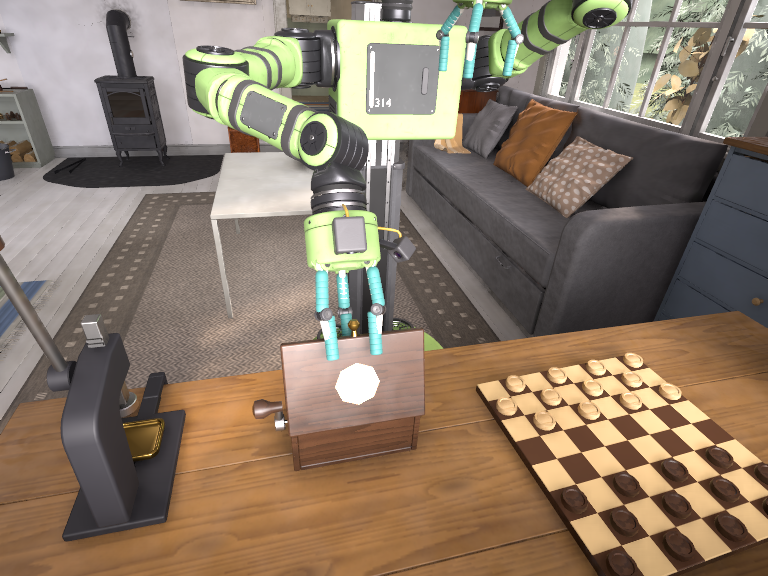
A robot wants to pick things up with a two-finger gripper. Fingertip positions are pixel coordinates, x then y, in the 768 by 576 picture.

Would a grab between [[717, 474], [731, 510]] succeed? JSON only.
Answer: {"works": true}

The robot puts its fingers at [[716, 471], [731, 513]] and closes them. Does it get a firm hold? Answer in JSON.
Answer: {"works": true}

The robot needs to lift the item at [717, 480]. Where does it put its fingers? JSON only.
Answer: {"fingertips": [[699, 475], [748, 507]]}

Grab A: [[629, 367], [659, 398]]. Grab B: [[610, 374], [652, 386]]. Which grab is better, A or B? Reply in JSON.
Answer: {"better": "B", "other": "slips"}

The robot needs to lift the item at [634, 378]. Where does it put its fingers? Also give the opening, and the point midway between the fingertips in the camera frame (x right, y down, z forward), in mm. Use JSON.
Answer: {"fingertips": [[614, 373], [648, 388]], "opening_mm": 50, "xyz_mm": [390, 147, 685]}

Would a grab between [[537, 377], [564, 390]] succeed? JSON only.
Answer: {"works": false, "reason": "slips"}

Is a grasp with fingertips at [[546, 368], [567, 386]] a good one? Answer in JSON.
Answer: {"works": true}

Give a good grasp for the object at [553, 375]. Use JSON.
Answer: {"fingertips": [[539, 371], [573, 383]]}

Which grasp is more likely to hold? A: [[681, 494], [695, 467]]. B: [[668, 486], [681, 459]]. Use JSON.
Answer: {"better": "B", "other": "slips"}

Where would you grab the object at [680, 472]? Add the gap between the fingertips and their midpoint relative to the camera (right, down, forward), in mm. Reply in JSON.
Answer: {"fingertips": [[655, 472], [691, 471]], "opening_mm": 47, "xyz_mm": [362, 231, 543]}

